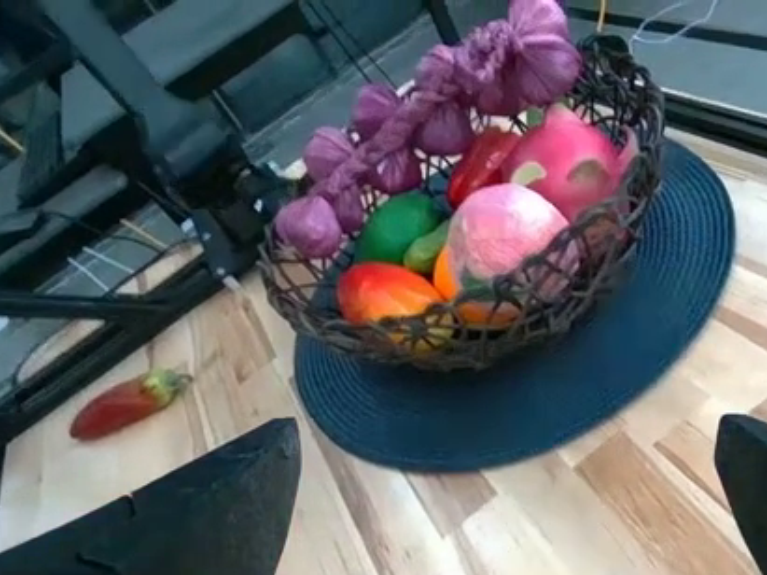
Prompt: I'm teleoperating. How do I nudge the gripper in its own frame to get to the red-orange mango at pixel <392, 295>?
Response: It's 2.2 inches to the left, 2.6 inches down and 11.9 inches forward in the gripper's frame.

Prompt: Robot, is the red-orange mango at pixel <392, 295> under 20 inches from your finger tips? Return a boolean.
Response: True

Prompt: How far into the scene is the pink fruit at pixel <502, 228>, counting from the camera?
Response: Its depth is about 13.2 inches.

